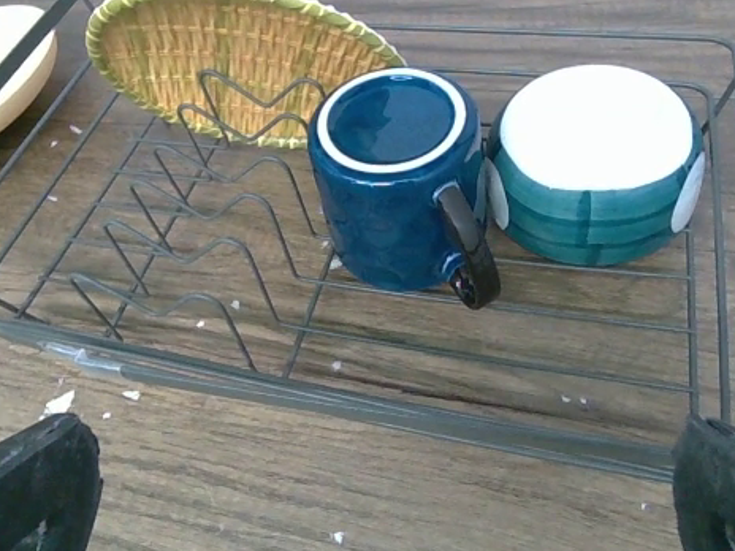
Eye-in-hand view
### To centre the woven yellow round plate at <159, 32> by trimming the frame, which side should I trim, right or left?
right

### Starting from the middle of the photo, should the arm slide left or right to avoid the woven yellow round plate at <159, 32>?
right

